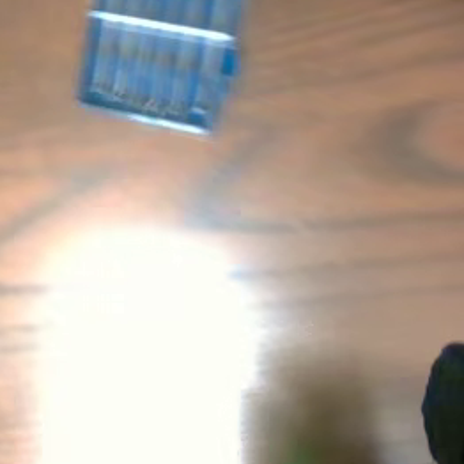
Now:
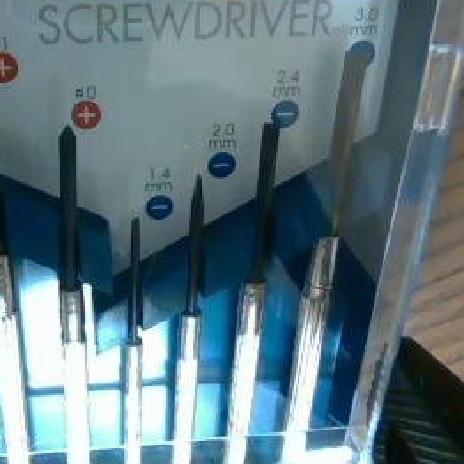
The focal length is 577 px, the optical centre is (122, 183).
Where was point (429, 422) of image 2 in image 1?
on the gripper
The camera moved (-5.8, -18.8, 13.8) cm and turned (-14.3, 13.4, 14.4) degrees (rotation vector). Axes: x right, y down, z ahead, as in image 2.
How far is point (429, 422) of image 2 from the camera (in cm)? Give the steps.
In image 1: it moves with the camera, so can't triangulate
Depth ≈ 7.0 cm
